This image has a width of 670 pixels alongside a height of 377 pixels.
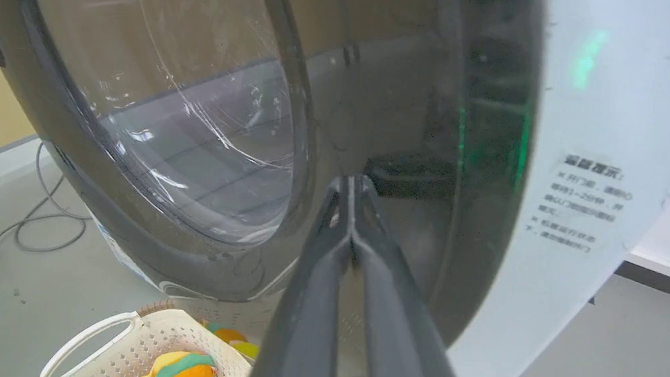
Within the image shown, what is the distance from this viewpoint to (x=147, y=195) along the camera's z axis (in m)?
0.336

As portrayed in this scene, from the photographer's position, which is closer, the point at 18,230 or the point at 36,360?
the point at 36,360

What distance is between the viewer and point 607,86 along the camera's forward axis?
0.112 metres

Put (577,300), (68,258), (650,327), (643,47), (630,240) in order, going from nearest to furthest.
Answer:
1. (643,47)
2. (630,240)
3. (577,300)
4. (650,327)
5. (68,258)

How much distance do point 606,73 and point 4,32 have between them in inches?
17.85

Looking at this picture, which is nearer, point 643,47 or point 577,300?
point 643,47

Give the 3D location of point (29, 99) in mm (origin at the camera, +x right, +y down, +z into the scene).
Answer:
(-313, -91, 325)

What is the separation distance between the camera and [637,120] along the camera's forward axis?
0.113 metres

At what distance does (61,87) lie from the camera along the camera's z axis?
1.037 ft

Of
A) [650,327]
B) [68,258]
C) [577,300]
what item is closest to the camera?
[577,300]

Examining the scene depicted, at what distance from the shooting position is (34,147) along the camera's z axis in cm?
91.1

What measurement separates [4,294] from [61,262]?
101 millimetres

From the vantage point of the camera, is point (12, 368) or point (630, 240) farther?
point (12, 368)

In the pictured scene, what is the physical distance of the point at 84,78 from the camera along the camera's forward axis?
0.317 m

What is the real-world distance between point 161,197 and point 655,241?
0.854 meters

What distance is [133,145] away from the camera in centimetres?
34.4

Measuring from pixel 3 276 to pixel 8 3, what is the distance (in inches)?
24.42

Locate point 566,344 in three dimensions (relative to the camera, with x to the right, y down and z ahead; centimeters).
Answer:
(40.9, 27.7, 56.4)

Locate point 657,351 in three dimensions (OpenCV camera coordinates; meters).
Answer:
(0.578, 0.294, 0.552)

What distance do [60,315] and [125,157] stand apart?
0.444m

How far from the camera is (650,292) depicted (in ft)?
2.109

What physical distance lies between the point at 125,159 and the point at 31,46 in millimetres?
131

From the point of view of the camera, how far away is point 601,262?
14.8 centimetres
